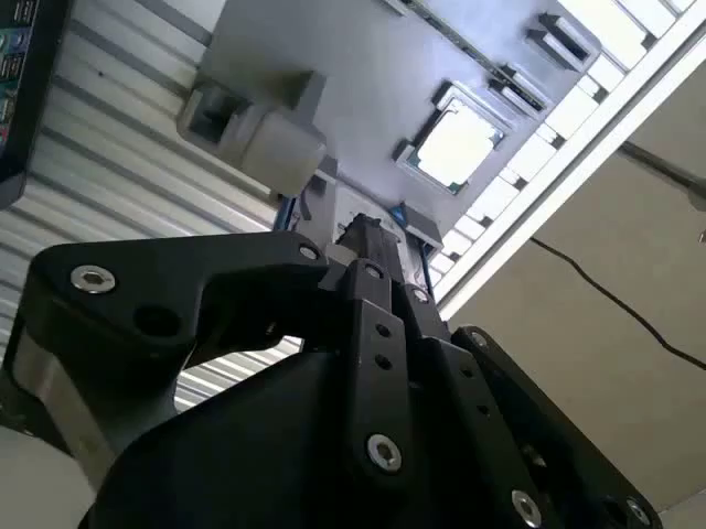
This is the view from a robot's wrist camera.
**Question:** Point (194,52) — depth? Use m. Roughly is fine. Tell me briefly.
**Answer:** The depth is 0.29 metres.

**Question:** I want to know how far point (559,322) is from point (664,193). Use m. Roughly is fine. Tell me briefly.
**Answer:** Around 0.54 metres, point to point.

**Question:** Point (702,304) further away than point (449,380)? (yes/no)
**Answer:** yes

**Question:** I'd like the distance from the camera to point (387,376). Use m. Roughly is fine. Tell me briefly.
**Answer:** It's roughly 0.08 metres from the lens.

